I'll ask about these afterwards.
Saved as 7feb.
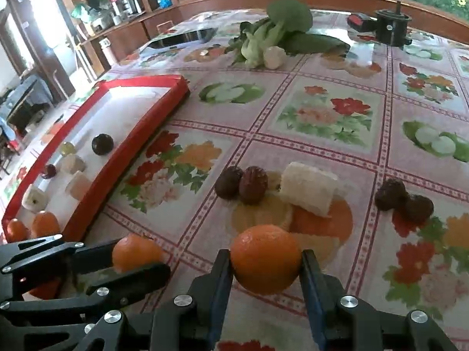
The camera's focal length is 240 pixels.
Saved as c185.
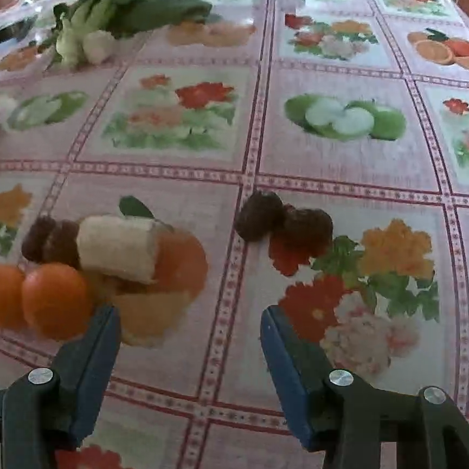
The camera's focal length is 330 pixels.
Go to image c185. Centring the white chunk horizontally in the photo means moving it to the right.
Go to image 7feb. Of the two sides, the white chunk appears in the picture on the right.
